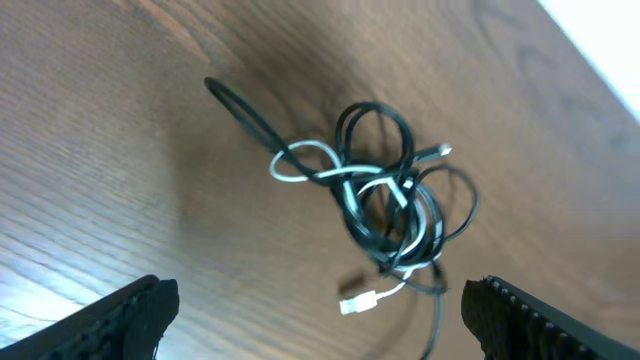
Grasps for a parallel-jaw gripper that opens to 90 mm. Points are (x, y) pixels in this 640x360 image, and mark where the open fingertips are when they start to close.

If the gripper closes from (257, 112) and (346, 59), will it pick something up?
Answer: No

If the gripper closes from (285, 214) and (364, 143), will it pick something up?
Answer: Yes

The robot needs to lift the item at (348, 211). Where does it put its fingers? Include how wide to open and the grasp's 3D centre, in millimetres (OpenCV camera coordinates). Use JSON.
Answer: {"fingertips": [[322, 206], [400, 143]], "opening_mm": 90, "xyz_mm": [33, -6, 256]}

